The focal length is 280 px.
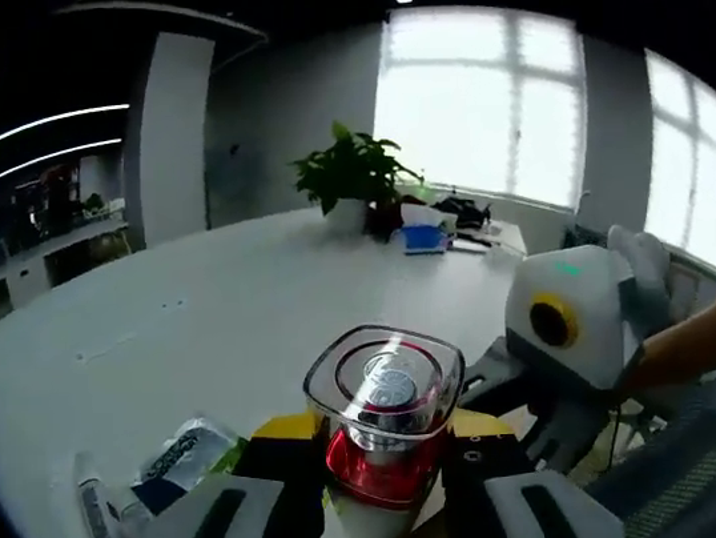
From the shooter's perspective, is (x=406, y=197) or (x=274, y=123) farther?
(x=274, y=123)

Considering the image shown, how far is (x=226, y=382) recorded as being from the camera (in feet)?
0.89

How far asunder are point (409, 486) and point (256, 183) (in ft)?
9.92

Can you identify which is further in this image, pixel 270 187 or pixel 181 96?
pixel 270 187

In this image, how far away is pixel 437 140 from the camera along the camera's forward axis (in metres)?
2.02

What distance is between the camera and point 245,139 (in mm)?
2628

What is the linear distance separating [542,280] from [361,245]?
0.71 metres

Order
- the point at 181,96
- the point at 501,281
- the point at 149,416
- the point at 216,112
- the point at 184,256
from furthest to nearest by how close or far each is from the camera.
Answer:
1. the point at 216,112
2. the point at 181,96
3. the point at 184,256
4. the point at 501,281
5. the point at 149,416

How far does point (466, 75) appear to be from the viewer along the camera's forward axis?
1.76 metres

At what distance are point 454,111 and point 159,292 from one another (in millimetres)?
2246

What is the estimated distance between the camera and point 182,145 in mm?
2051

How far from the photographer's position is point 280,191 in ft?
8.67

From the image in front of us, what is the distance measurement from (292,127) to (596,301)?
2788 mm

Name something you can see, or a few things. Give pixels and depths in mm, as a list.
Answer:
- desk (188, 325): 373 mm

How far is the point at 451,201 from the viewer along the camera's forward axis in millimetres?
1275

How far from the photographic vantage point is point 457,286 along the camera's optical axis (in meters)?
0.55

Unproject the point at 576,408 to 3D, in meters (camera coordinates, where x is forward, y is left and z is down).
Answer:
(0.093, -0.106, 0.065)

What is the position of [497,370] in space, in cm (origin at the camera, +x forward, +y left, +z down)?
(13.9, -7.9, 5.7)
